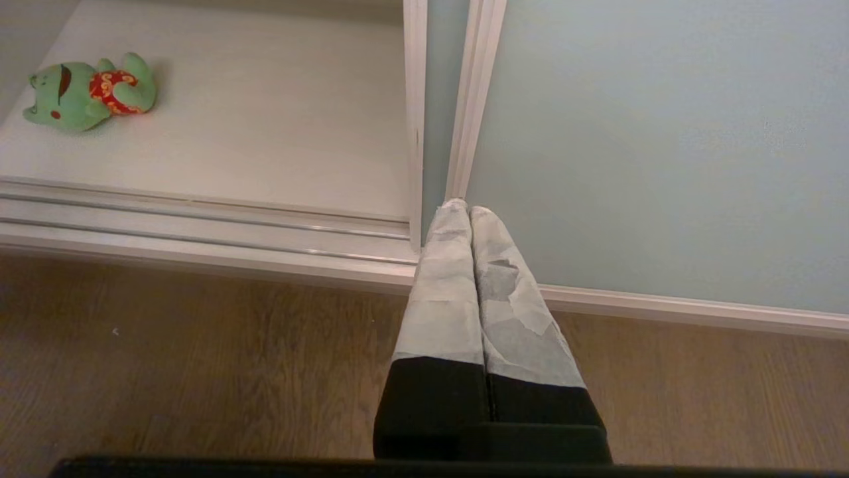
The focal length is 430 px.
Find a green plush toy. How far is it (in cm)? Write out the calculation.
Location: (83, 93)
Opposite edges: (83, 63), (93, 125)
Size in pixels = sqrt((93 - 83)^2 + (125 - 63)^2) = 63 px
Real size ≈ 10.5 cm
Distance from the camera = focal length * real size / size in pixels = 430 * 10.5 / 63 = 71.7 cm
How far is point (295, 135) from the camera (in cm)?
75.2
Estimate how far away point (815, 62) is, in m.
0.256
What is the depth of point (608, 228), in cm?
46.8
